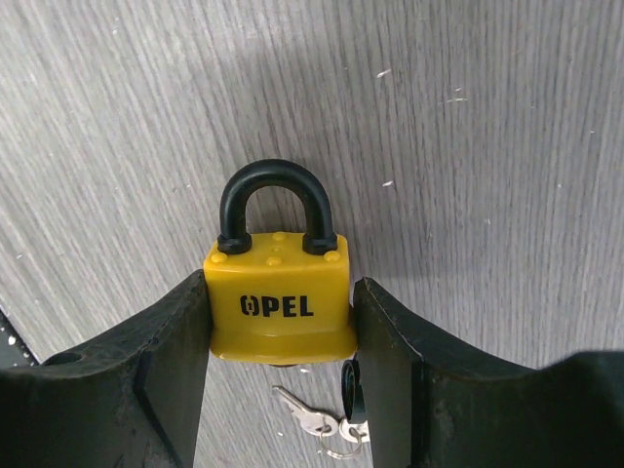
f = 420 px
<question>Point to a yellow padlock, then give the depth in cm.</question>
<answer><280, 307>, 13 cm</answer>
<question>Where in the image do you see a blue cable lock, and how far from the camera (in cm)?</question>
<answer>No blue cable lock in view, so I can't say.</answer>
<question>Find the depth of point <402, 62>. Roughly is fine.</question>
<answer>12 cm.</answer>
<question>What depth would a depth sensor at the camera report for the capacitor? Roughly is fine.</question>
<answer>I can't tell, because I don't see any capacitor.</answer>
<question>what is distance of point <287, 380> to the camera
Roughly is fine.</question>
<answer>19 cm.</answer>
